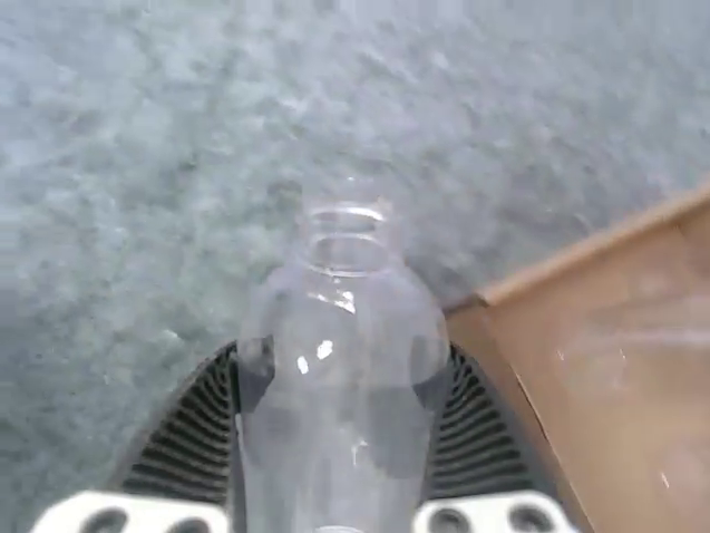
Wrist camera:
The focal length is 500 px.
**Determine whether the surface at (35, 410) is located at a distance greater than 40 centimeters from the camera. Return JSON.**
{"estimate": false}

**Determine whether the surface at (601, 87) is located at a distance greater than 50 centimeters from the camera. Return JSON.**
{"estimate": false}

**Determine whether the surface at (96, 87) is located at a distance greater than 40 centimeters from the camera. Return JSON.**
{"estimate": false}

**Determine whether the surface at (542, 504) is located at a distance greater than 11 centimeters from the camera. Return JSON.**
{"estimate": false}

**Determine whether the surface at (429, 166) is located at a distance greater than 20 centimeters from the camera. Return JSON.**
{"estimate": true}

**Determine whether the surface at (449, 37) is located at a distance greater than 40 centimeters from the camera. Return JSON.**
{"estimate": false}

